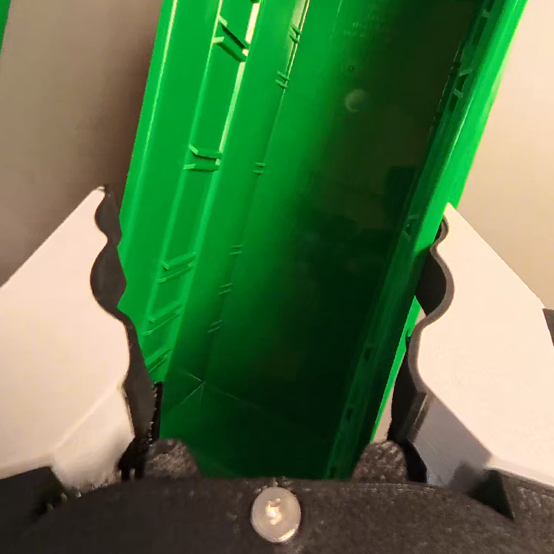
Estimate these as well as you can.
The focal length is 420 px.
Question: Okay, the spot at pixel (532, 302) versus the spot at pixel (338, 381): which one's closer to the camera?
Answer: Looking at the spot at pixel (532, 302) and the spot at pixel (338, 381), the camera sits closer to the spot at pixel (532, 302).

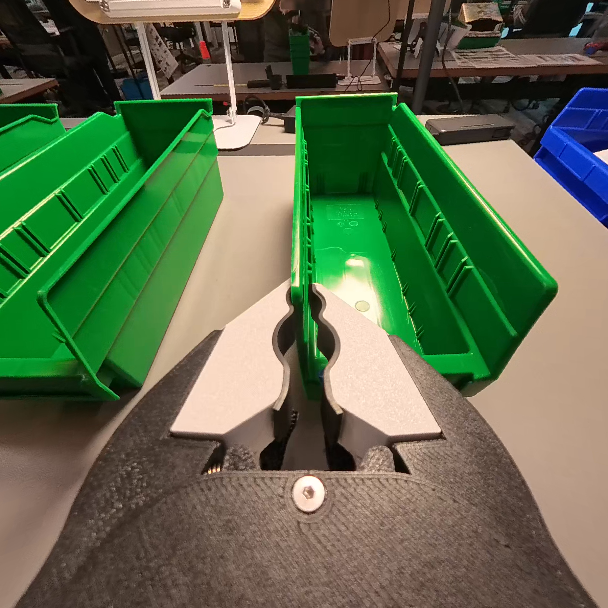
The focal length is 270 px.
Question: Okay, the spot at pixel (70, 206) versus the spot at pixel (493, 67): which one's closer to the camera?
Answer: Looking at the spot at pixel (70, 206) and the spot at pixel (493, 67), the camera sits closer to the spot at pixel (70, 206).

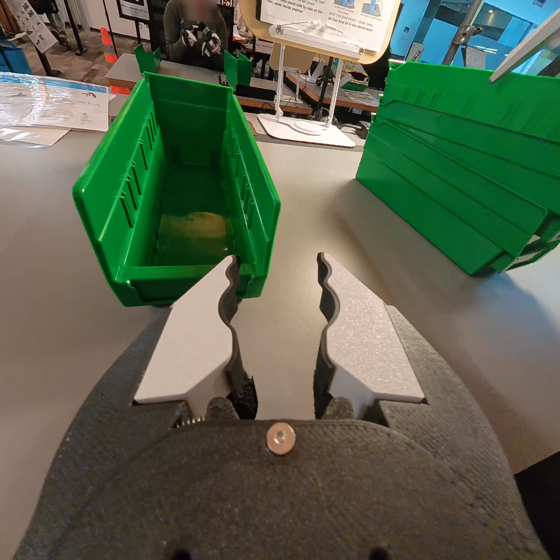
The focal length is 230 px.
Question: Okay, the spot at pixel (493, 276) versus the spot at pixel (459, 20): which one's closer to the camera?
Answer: Looking at the spot at pixel (493, 276) and the spot at pixel (459, 20), the camera sits closer to the spot at pixel (493, 276).

